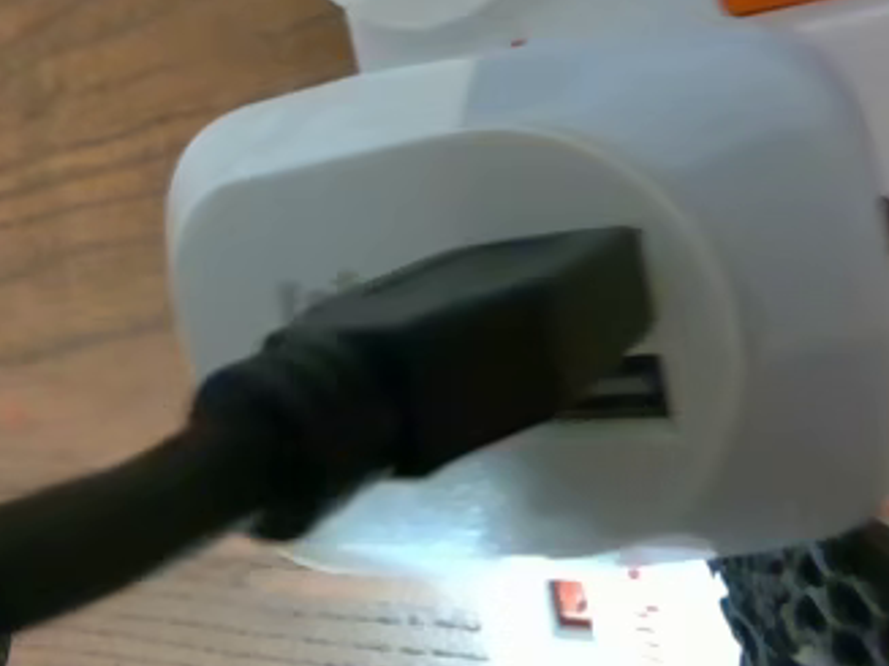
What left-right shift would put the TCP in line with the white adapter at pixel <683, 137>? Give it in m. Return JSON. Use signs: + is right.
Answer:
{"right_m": 0.027}
